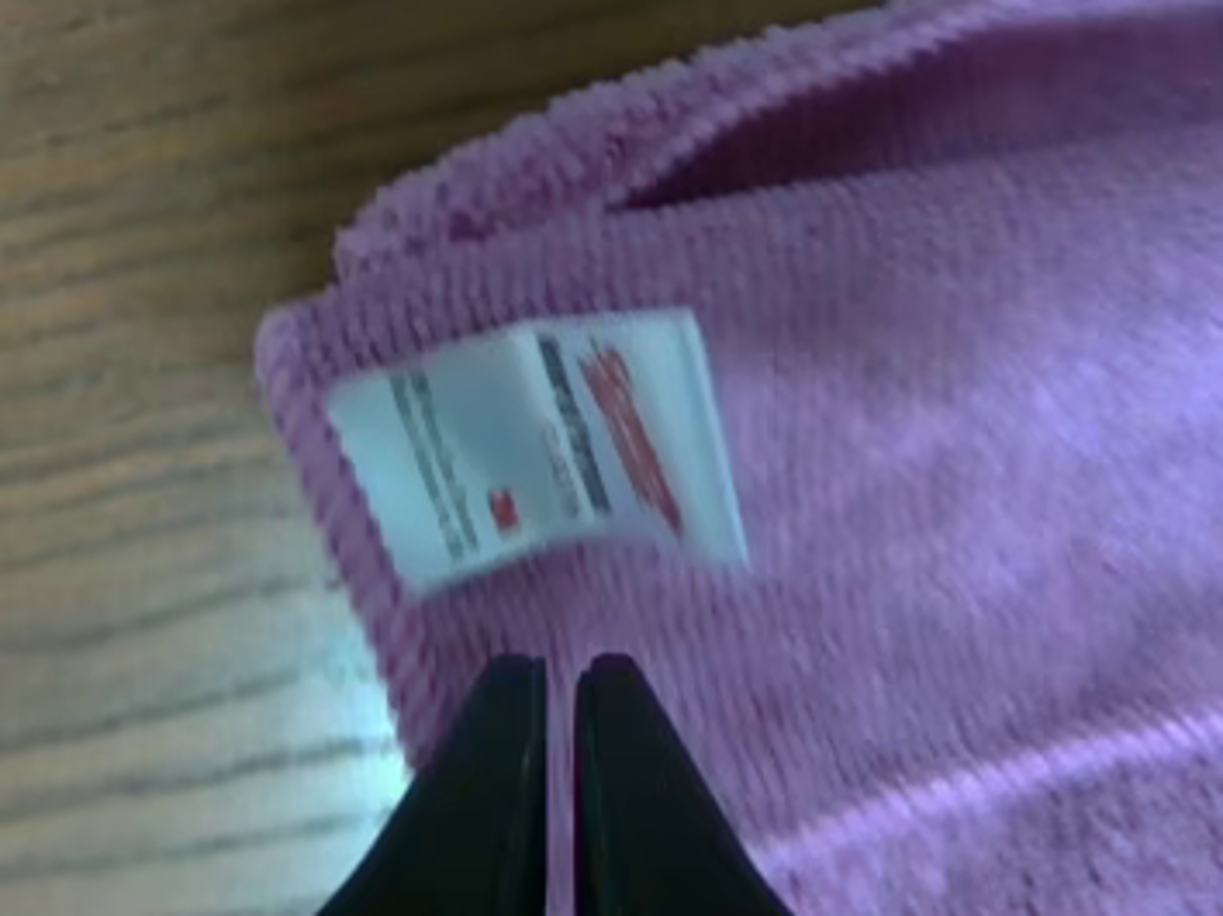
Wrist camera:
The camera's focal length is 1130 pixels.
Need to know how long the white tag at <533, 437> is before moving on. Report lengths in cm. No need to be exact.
4
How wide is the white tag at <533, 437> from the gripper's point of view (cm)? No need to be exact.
2
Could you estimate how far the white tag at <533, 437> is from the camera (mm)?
114
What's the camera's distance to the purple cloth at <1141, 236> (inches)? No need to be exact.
4
